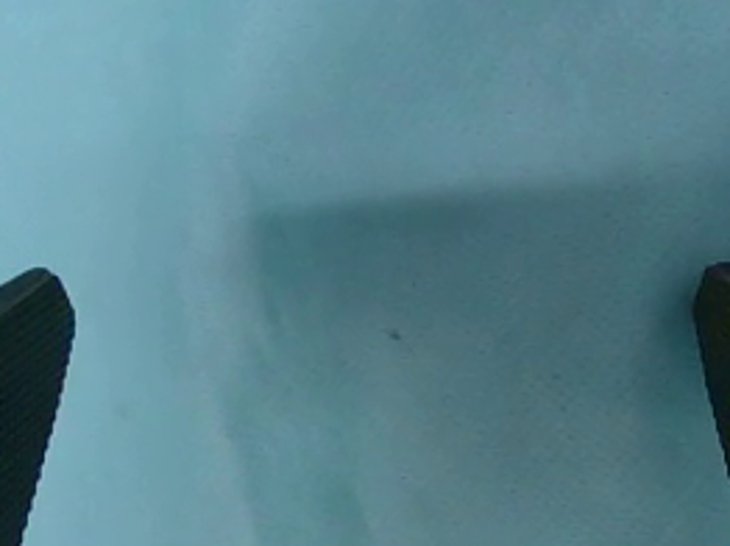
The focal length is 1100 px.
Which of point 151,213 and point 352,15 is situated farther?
point 151,213

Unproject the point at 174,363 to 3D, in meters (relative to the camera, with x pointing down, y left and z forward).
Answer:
(0.016, 0.034, 0.200)

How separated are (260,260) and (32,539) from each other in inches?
3.33

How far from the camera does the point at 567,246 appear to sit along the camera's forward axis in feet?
0.524

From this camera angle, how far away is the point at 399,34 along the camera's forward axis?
0.541 ft

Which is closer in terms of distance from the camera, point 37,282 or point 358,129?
point 37,282

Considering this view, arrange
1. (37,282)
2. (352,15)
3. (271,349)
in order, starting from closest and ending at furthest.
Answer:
1. (37,282)
2. (352,15)
3. (271,349)

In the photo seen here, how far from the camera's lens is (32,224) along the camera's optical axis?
21.0 cm

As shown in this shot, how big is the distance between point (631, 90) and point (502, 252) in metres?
0.031

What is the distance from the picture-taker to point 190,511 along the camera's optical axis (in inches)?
8.12

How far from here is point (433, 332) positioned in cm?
17.4

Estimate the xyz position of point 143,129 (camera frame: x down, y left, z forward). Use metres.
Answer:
(-0.025, 0.039, 0.192)

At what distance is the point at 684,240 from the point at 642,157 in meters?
0.013

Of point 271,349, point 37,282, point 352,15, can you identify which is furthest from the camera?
point 271,349

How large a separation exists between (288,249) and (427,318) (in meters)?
0.027

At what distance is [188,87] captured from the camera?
18.6 cm

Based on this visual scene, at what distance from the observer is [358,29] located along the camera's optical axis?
168 millimetres

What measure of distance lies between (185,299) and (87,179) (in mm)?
29

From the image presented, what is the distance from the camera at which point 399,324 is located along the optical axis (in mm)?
176

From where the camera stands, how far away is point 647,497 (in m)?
0.163

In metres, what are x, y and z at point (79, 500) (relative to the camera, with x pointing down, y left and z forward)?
(0.043, 0.055, 0.219)

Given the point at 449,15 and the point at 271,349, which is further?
the point at 271,349

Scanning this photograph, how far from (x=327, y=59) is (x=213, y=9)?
0.023 meters
